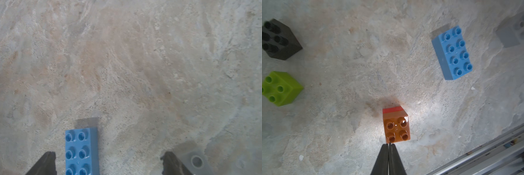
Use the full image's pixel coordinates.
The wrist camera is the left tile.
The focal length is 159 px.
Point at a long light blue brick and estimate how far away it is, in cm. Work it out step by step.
Position in the image: (81, 163)
Edges: (65, 164), (98, 164)
Size in the image = 98 - 65 = 33 px
Actual size: about 3.6 cm
Depth = focal length * actual size / size in the image = 159 * 3.6 / 33 = 17.3 cm
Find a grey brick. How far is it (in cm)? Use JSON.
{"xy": [201, 170], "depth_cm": 13.1}
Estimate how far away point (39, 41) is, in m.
0.267
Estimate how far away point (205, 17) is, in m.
0.179
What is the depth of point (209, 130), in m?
0.150
